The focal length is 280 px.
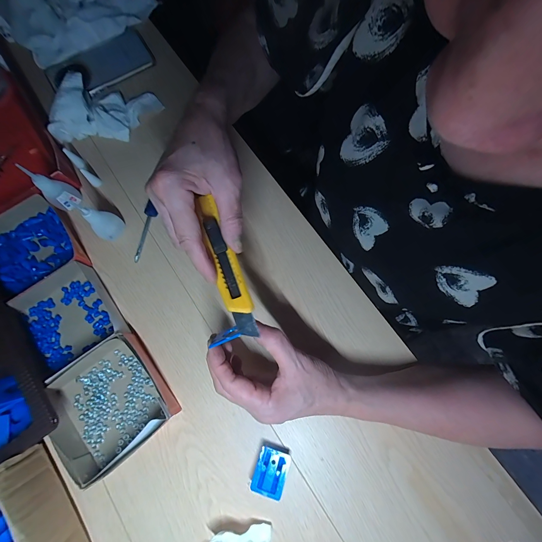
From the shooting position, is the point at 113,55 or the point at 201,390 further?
the point at 113,55

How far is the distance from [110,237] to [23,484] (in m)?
0.284

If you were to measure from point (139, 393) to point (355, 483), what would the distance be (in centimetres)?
27.6

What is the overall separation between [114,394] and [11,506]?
12.0cm

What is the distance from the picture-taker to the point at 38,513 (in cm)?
28.0

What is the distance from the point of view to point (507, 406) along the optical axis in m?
0.268

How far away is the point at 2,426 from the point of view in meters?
0.312

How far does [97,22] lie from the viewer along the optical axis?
0.467m

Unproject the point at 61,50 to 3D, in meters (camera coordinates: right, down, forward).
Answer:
(-0.347, -0.365, 0.464)

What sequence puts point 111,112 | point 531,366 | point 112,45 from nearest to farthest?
point 531,366, point 111,112, point 112,45

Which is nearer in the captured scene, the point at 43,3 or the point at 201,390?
the point at 201,390

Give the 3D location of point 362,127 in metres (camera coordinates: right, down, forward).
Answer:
(0.083, -0.130, 0.254)

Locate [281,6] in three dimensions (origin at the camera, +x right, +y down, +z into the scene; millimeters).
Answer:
(11, -277, 292)

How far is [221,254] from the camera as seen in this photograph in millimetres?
264

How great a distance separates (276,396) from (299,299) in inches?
5.62

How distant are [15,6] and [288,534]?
2.821ft

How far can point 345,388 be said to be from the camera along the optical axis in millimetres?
285

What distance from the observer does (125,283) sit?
0.385m

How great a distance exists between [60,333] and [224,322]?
0.714 feet

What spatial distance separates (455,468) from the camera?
32.1 centimetres

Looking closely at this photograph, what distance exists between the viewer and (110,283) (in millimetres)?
382

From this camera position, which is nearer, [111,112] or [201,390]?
[201,390]

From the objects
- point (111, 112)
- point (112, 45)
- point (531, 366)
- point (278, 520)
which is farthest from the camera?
point (112, 45)
